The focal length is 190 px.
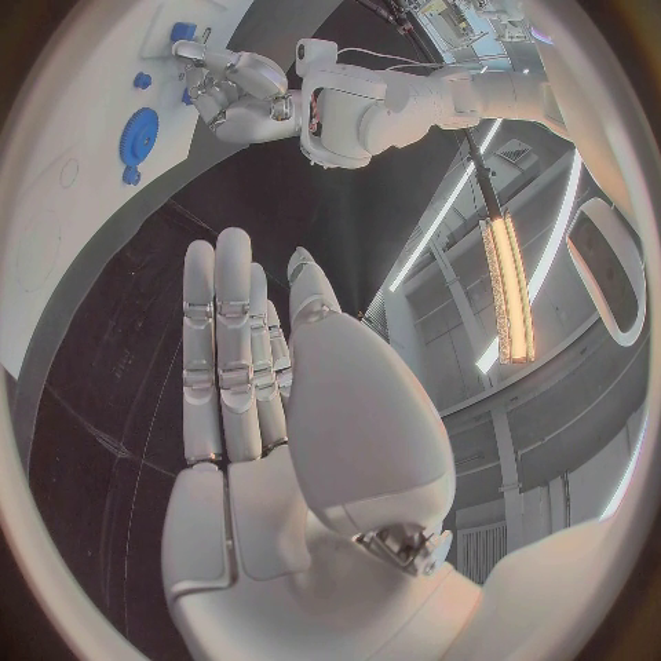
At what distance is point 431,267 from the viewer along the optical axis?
2.956m

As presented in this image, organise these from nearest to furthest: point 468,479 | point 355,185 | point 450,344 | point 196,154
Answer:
point 196,154
point 355,185
point 468,479
point 450,344

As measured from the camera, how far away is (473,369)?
2066 mm

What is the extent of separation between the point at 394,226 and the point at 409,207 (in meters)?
0.166

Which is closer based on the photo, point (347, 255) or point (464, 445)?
point (347, 255)

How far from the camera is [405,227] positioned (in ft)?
3.929

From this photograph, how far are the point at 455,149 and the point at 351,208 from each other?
1.018 metres

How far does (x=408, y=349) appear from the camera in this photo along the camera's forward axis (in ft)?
8.269

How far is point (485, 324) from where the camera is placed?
6.999 feet

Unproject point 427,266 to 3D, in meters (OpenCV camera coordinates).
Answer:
(1.866, -0.919, 2.995)

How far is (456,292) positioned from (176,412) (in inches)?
113.12

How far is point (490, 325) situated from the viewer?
205.5 cm

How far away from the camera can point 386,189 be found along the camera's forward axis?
100.4 cm

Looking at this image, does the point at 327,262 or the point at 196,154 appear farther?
the point at 327,262

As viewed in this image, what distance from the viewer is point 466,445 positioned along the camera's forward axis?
1.874 m

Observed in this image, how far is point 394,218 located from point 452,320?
2.159 metres

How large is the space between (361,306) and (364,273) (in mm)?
224

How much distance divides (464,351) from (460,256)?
128.0 cm

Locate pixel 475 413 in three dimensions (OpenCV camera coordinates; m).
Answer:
(1.367, 0.608, 1.287)

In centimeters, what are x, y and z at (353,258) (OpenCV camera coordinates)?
(18.9, -37.6, 117.9)

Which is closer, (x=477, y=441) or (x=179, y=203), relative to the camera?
(x=179, y=203)

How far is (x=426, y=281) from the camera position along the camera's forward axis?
3.062 m

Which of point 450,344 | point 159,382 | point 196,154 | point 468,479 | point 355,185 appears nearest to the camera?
point 196,154
